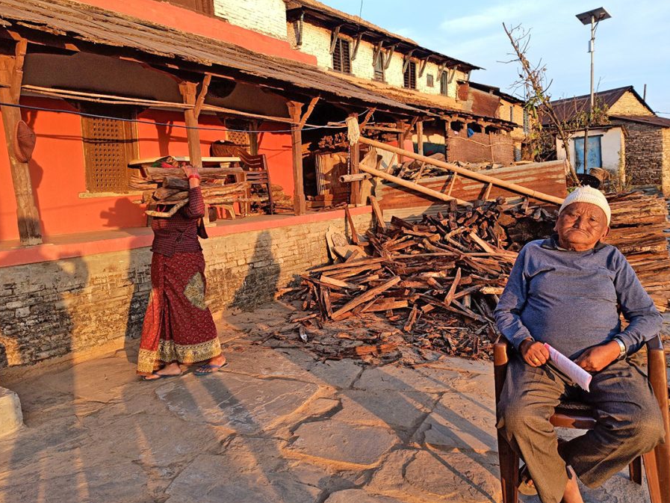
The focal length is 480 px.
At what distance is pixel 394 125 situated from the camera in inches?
569

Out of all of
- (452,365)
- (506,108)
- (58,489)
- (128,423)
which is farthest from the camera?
(506,108)

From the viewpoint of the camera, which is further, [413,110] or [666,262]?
[413,110]

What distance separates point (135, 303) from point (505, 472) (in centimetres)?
515

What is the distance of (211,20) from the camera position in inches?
399

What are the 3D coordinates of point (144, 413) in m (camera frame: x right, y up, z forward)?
(-1.59, -1.35, 4.00)

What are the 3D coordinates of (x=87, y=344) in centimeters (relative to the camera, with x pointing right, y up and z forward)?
(-295, -110, 572)

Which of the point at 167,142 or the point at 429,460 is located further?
the point at 167,142

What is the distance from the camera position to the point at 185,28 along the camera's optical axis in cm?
960

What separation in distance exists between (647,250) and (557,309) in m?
5.85

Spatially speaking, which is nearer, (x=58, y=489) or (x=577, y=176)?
(x=58, y=489)

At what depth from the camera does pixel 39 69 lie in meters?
7.91

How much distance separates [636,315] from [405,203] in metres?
8.46

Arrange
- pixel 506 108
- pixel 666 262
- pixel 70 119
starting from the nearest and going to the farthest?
pixel 666 262 → pixel 70 119 → pixel 506 108

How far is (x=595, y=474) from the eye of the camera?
226cm

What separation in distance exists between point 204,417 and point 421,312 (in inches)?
137

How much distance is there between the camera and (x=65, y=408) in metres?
4.21

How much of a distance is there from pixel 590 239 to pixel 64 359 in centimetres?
552

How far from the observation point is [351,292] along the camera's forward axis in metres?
7.29

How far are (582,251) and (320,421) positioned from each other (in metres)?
2.29

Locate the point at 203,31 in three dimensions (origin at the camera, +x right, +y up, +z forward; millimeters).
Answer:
(-2735, 4593, 9965)

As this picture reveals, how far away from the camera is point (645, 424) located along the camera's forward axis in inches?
83.5

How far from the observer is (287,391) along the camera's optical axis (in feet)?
14.4
